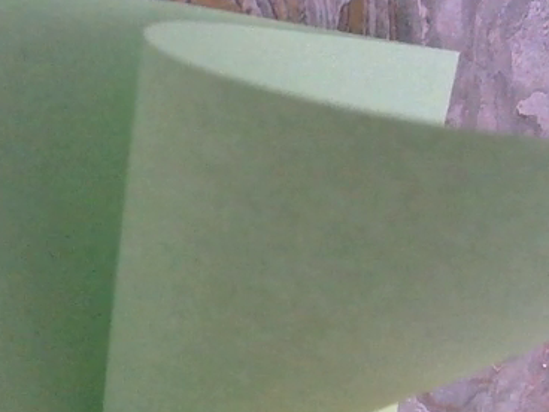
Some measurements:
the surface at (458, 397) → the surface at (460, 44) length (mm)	95
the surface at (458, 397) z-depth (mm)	150
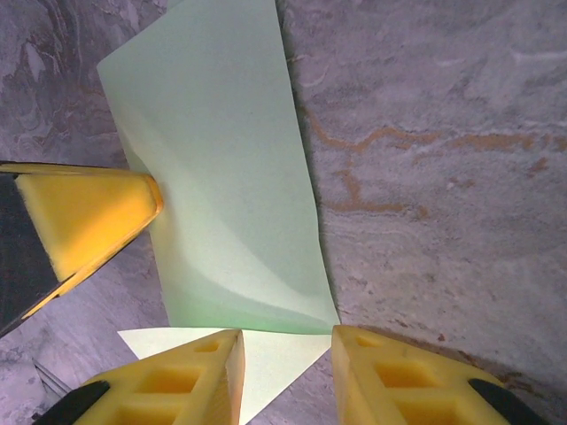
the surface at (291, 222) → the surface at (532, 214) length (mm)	58
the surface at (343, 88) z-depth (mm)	77
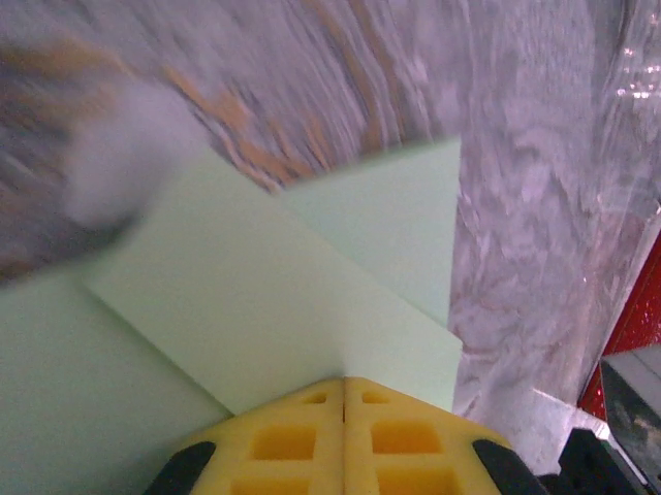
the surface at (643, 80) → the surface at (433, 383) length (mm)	206
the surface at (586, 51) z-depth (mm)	146
